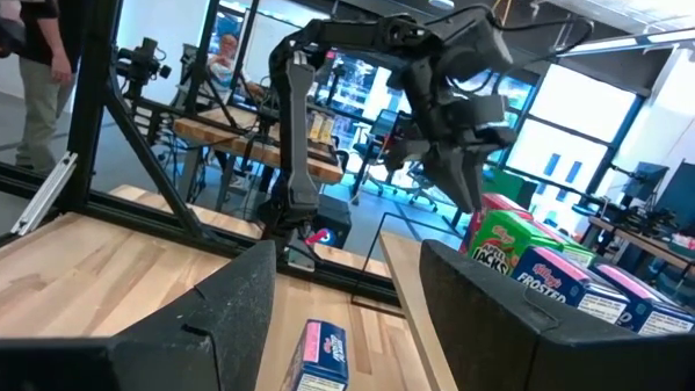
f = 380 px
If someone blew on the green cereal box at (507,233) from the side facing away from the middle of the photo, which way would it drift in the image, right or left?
left
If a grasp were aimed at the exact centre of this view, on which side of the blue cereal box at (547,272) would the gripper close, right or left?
left
